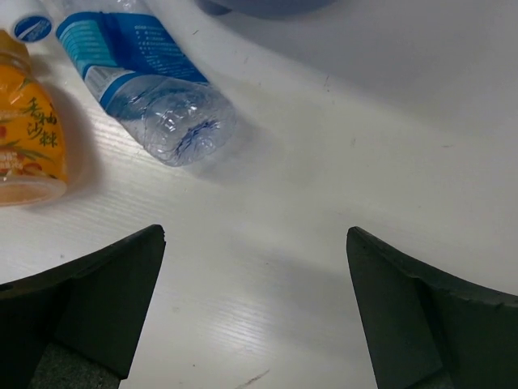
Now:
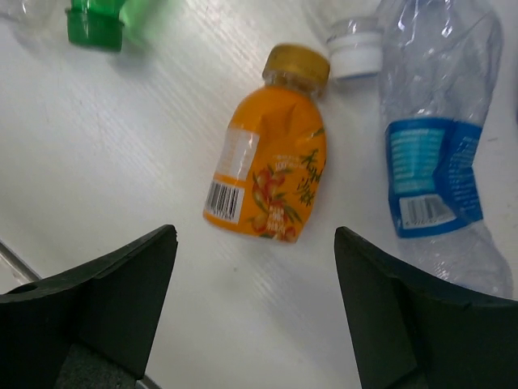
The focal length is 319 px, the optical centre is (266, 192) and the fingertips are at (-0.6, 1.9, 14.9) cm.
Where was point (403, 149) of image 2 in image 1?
[66, 46]
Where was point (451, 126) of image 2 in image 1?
[105, 17]
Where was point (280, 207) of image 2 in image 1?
[11, 151]
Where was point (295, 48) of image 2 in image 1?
out of view
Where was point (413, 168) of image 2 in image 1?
[76, 52]
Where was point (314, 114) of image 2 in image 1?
[11, 71]
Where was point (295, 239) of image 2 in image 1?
[46, 174]
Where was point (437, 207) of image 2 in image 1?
[109, 70]
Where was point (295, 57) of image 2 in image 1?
out of view
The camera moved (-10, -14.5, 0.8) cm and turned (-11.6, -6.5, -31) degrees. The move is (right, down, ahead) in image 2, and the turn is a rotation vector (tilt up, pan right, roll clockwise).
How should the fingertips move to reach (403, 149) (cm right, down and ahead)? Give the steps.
In image 1: (66, 46)
Lens distortion: small
With the camera's turn undone = (66, 46) rotated by (11.6, 6.5, 31) degrees = (215, -115)
Disparity in y = -115 - 149 = -264 px
Pixels from centre = -115 - 192 = -307 px
Depth = (focal length * move down - pixels from centre * move ahead) / disparity = (319 * (-14.5) - (-307) * 0.8) / (-264) = (-4625.5 - (-245.6)) / (-264) = -4379.9 / (-264) = 16.6 cm
Right of the camera = (x - centre x) * depth / focal length = (403 - 266) * 16.6 / 319 = 7.1 cm
Down from the camera = (y - centre y) * depth / focal length = (149 - 192) * 16.6 / 319 = -2.2 cm
From the fingertips = (right, down, depth) - fingertips = (7.1, -2.2, 16.6) - (-0.6, 1.9, 14.9) = (7.7, -4.1, 1.7) cm
Between the fingers? no
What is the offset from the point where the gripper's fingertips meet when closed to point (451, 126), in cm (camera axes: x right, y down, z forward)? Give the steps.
In image 1: (105, 17)
Lens distortion: small
With the camera's turn undone = (105, 17) rotated by (11.6, 6.5, 31) degrees = (268, -128)
Disparity in y = -128 - 126 = -254 px
Pixels from centre = -128 - 192 = -320 px
Depth = (focal length * move down - pixels from centre * move ahead) / disparity = (319 * (-14.5) - (-320) * 0.8) / (-254) = (-4625.5 - (-256)) / (-254) = -4369.5 / (-254) = 17.2 cm
Right of the camera = (x - centre x) * depth / focal length = (451 - 266) * 17.2 / 319 = 10.0 cm
Down from the camera = (y - centre y) * depth / focal length = (126 - 192) * 17.2 / 319 = -3.6 cm
From the fingertips = (right, down, depth) - fingertips = (10.0, -3.6, 17.2) - (-0.6, 1.9, 14.9) = (10.6, -5.5, 2.3) cm
Between the fingers? no
